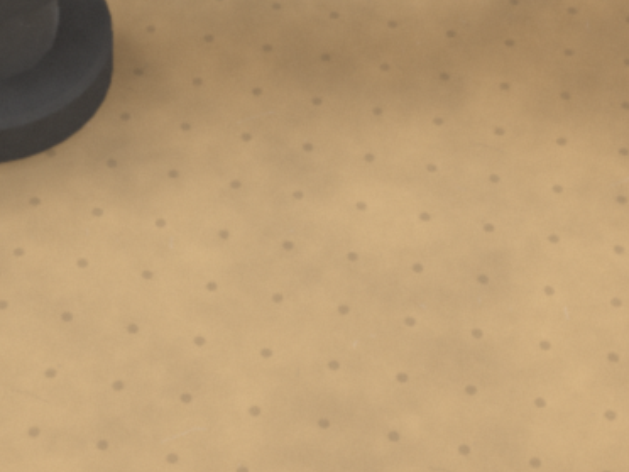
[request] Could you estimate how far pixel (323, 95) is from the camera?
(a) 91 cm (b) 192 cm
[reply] (a) 91 cm
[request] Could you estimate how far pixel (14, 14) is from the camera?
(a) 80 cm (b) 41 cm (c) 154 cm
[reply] (a) 80 cm
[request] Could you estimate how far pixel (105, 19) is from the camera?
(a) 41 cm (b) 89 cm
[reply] (b) 89 cm
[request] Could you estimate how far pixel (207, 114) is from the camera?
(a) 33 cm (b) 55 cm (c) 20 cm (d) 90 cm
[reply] (d) 90 cm
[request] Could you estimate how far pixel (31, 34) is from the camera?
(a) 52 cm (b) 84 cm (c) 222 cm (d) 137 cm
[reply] (b) 84 cm
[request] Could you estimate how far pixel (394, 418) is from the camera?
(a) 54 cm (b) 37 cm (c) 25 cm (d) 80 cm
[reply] (d) 80 cm
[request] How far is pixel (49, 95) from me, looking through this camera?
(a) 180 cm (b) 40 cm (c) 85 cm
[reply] (c) 85 cm
